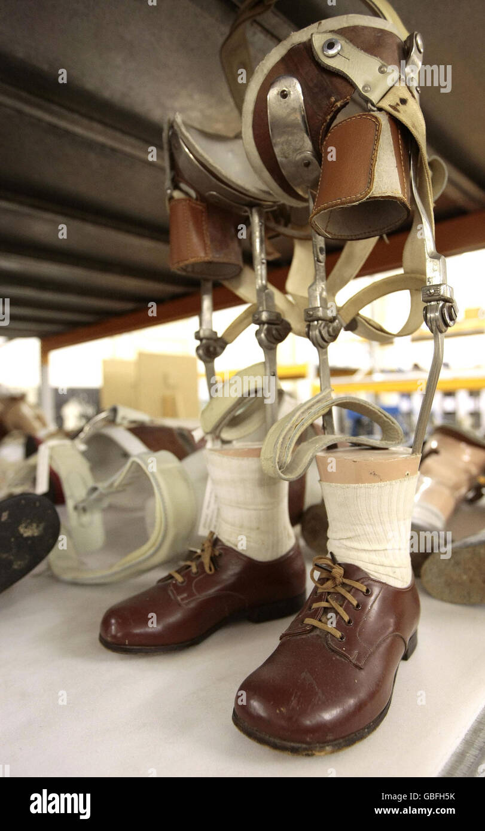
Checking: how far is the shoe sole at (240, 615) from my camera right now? ~453 mm
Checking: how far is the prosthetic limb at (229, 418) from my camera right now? ~488 mm
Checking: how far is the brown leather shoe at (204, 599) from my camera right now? ~430 mm
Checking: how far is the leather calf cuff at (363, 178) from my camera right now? ~347 mm
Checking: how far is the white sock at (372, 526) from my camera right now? ~373 mm
